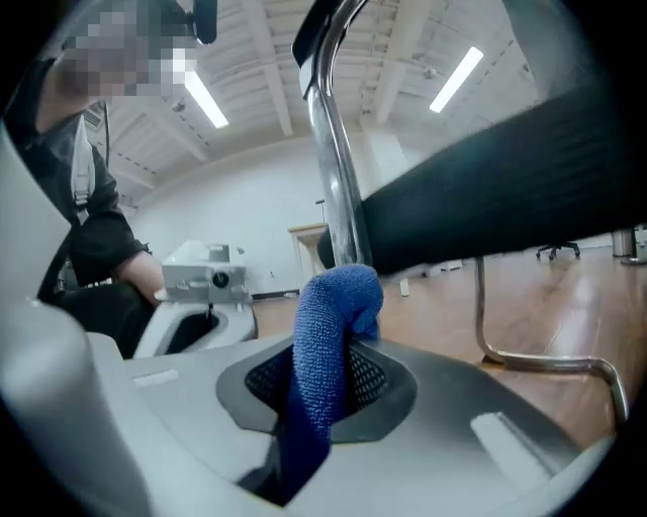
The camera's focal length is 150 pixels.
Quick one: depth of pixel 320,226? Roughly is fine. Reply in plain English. 1.3 metres.
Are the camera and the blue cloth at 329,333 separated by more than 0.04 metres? yes
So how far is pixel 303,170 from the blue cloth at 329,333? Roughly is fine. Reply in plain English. The distance is about 2.7 metres.
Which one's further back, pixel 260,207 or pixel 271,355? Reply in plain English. It would be pixel 260,207.
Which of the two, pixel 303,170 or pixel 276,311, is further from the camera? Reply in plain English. That would be pixel 303,170.
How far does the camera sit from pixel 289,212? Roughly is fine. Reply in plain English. That's 2.3 metres.
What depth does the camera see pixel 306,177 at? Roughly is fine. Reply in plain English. It's about 2.3 metres away.
